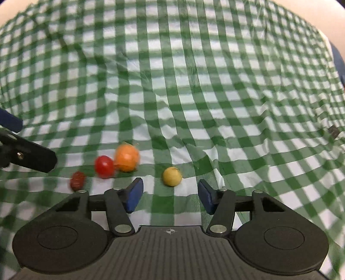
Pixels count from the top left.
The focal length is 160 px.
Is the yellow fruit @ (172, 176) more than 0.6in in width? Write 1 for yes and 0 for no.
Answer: 1
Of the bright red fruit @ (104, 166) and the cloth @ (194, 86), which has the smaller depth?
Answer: The bright red fruit.
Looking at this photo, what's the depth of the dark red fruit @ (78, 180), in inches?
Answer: 7.5in.
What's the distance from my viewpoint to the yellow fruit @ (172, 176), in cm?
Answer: 20.3cm.
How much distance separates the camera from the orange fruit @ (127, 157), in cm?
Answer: 21.3cm.
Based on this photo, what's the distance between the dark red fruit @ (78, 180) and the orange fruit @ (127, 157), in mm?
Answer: 80mm.
